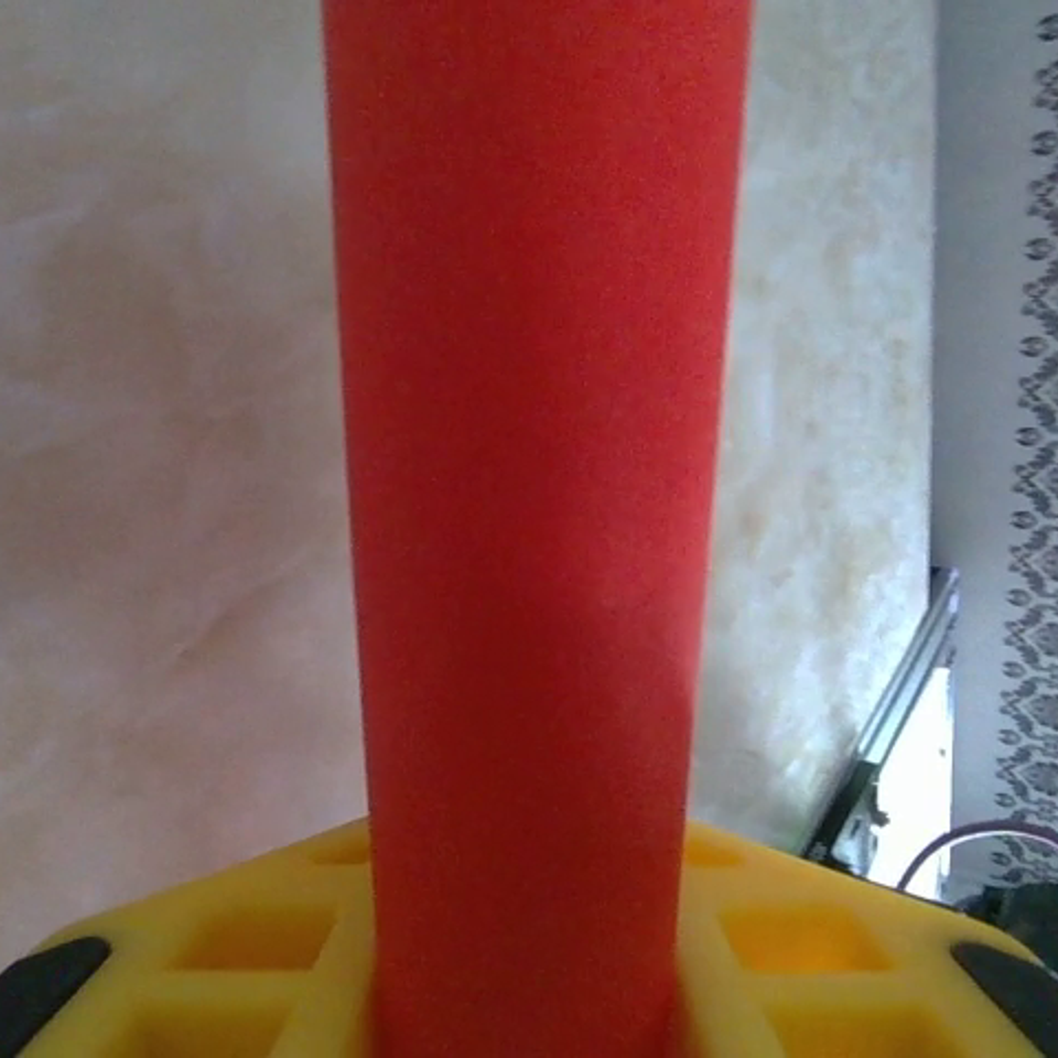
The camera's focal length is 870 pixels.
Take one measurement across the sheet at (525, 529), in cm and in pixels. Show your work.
Actual size ~ 1.9 cm
Edges: (351, 529), (708, 529)
Size in the image = 708 - 351 = 357 px
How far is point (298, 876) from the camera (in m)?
0.074
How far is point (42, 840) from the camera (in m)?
0.124
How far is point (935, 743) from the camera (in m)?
0.630
